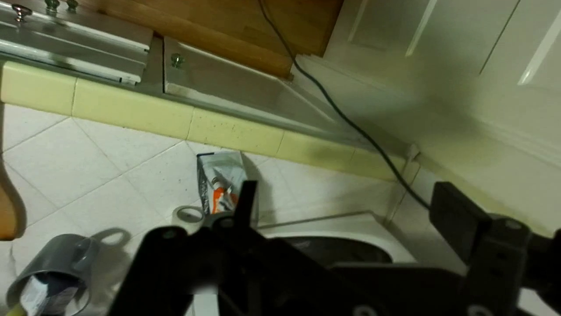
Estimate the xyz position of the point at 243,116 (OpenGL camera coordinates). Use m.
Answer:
(-0.066, 0.070, -0.536)

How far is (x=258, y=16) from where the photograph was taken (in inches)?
53.19

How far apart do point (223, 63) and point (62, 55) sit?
659 millimetres

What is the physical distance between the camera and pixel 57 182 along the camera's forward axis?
1.549 ft

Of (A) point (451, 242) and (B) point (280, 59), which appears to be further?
(B) point (280, 59)

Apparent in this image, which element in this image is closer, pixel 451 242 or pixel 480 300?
pixel 480 300

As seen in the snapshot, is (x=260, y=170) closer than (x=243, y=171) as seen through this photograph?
No

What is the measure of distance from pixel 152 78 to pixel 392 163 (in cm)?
50.2

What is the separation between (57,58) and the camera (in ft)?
1.60

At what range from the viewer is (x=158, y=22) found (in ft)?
4.05

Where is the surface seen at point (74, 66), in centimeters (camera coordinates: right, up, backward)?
(-32.1, 14.4, -49.7)

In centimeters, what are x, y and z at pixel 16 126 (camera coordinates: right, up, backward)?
(-35.1, 4.3, -42.4)

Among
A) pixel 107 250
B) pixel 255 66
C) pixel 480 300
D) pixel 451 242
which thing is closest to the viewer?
pixel 480 300

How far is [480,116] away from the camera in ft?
2.33

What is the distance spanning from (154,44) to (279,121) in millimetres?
640

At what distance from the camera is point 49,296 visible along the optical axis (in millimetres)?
401

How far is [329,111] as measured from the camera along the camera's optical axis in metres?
0.94

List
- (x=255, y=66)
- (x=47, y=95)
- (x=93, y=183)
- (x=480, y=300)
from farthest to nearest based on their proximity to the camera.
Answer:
(x=255, y=66) → (x=93, y=183) → (x=47, y=95) → (x=480, y=300)

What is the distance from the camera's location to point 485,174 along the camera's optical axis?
2.056 feet

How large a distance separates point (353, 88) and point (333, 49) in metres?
0.42

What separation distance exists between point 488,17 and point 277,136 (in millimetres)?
598

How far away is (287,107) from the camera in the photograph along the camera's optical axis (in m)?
0.76

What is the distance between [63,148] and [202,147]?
19.2cm
